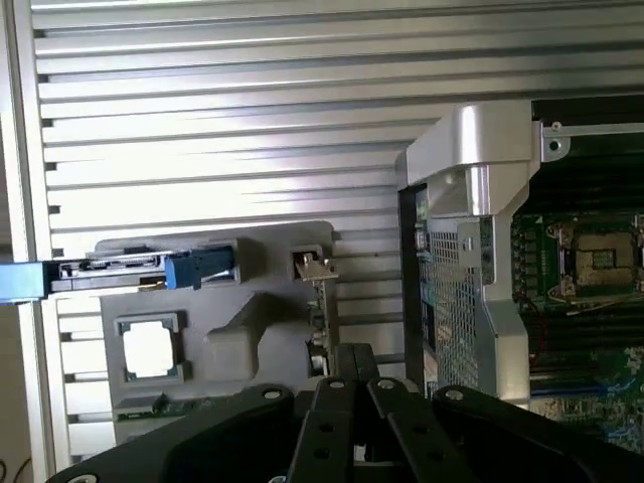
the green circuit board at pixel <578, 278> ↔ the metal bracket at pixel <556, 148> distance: 0.20 meters.
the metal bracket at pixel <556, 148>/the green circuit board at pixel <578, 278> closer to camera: The metal bracket.
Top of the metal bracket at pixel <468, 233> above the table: 0.15 meters.
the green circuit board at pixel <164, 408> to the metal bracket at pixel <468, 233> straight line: 0.30 meters.
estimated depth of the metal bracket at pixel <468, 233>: 0.22 meters.
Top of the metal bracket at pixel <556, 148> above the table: 0.16 meters.
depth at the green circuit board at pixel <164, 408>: 0.35 meters.
